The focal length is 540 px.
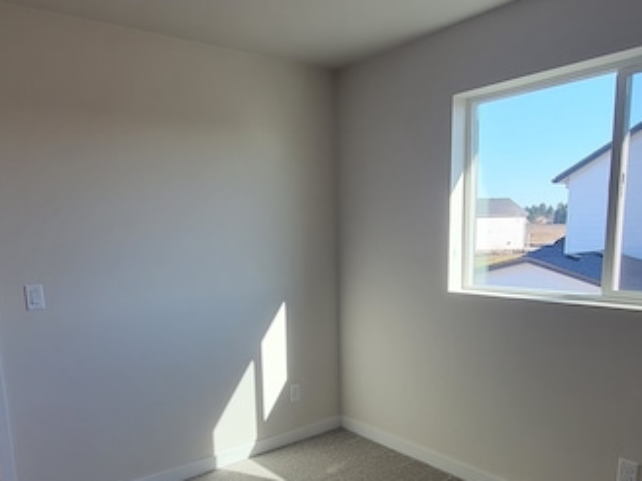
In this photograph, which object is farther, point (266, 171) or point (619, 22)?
point (266, 171)

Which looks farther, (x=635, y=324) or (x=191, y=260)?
(x=191, y=260)

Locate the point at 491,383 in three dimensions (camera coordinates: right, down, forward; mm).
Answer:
(908, 785, 2859)

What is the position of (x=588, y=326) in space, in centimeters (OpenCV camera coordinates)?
(120, 41, 248)

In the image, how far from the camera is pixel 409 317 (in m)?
3.30

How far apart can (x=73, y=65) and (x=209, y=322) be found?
1.48 meters

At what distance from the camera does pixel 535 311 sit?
268cm

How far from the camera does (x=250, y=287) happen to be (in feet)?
10.8

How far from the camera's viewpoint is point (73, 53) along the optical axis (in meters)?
2.65

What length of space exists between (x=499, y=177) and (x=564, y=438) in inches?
54.2

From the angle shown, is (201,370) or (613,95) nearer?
(613,95)

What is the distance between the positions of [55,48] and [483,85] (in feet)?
6.84

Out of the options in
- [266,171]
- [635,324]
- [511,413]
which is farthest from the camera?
[266,171]

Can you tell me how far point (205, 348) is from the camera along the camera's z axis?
3.08 m

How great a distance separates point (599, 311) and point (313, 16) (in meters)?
1.92

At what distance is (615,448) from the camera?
7.78 feet

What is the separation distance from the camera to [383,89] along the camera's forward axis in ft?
11.2

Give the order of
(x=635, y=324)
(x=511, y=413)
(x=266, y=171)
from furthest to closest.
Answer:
(x=266, y=171) > (x=511, y=413) > (x=635, y=324)

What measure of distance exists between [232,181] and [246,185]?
0.31ft

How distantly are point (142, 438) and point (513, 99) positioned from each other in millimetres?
2690

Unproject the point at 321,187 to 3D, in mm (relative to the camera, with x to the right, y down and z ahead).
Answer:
(-14, -322, 3655)

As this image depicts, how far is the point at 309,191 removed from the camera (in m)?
3.59

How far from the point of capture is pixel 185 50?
9.90ft
